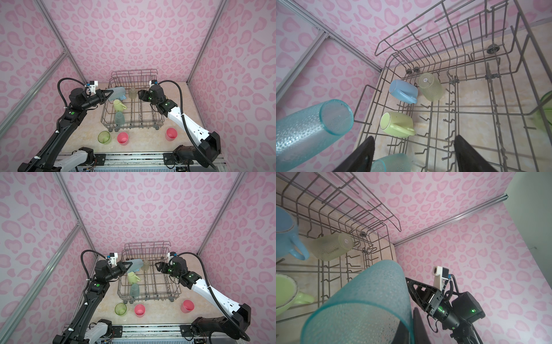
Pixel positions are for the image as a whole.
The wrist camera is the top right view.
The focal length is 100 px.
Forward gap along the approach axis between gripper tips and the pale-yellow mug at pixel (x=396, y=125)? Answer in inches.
About 6.4 inches
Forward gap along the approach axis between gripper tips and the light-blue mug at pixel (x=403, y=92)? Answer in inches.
About 10.2 inches
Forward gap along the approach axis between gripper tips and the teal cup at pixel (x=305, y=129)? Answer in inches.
About 1.2 inches
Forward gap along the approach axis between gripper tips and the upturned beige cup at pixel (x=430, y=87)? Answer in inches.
About 7.9 inches
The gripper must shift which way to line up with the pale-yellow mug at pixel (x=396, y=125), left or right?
Left
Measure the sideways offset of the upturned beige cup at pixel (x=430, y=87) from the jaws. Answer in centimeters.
Right 5.7 centimeters
